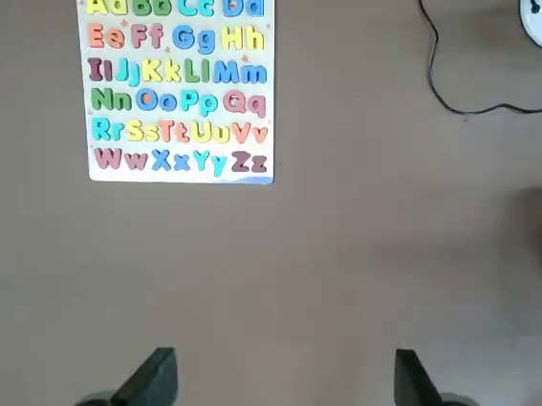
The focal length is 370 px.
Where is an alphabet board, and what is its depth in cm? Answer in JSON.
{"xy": [180, 91], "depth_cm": 57.6}
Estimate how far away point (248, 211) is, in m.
0.611
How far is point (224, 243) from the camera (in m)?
0.621
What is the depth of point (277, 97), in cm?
57.6
